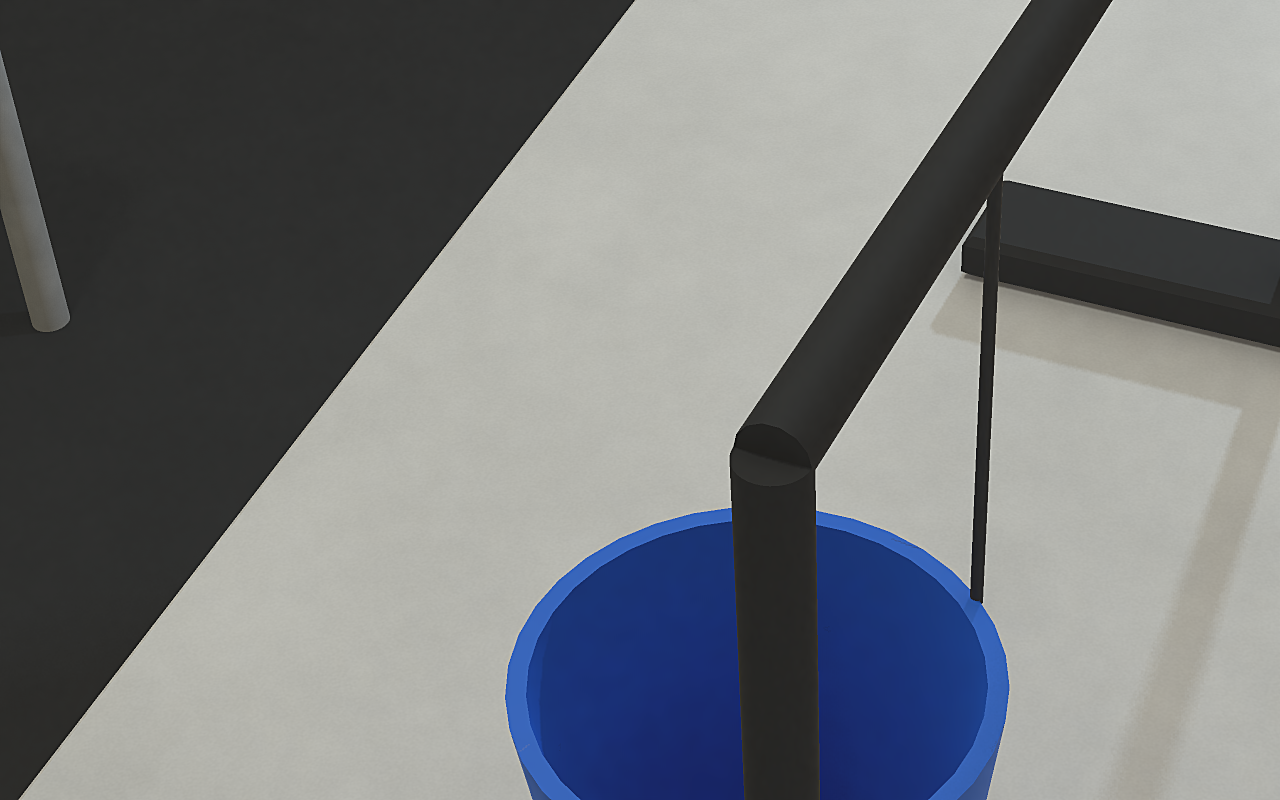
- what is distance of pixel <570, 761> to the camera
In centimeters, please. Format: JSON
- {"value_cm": 36.8}
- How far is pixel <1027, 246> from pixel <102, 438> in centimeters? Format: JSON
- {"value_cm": 118.8}
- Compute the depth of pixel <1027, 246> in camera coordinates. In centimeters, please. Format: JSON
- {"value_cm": 59.7}
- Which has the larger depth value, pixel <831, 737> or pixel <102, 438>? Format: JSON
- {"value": "pixel <102, 438>"}
